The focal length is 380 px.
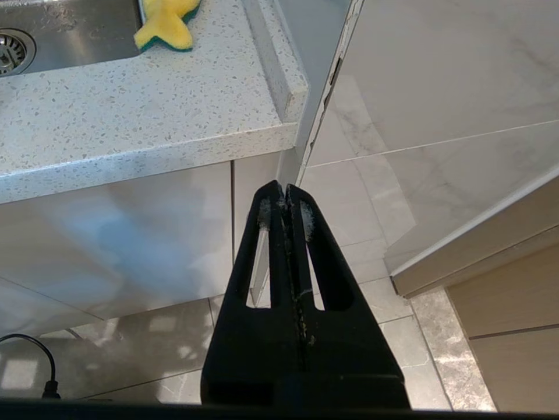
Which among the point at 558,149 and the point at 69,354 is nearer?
the point at 558,149

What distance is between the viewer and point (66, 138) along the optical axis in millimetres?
290

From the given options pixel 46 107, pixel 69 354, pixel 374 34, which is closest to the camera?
pixel 374 34

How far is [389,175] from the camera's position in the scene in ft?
1.461

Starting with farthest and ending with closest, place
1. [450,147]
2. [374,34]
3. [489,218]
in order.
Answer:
1. [489,218]
2. [450,147]
3. [374,34]

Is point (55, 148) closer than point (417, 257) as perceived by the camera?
Yes

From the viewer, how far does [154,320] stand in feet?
3.400

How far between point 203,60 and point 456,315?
1.094 metres

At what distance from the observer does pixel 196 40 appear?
13.61 inches

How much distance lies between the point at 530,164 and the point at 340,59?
418 mm

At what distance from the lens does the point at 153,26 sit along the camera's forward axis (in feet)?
1.054

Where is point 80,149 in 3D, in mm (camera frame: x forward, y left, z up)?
(288, 160, 49)

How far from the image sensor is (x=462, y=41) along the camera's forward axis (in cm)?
26.0

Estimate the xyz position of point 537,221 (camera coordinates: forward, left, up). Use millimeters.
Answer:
(704, -457, -21)

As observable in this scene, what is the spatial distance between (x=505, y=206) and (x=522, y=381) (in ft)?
1.862

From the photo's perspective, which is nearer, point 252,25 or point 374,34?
point 374,34

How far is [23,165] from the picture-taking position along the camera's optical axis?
27.6cm

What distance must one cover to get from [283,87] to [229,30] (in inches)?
4.20

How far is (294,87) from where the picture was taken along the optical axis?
0.288 metres

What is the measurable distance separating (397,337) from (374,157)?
0.877 m

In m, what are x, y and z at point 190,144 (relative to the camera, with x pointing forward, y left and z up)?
(0.306, 0.074, 0.054)

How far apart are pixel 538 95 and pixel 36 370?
1206 millimetres

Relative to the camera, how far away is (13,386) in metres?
0.938
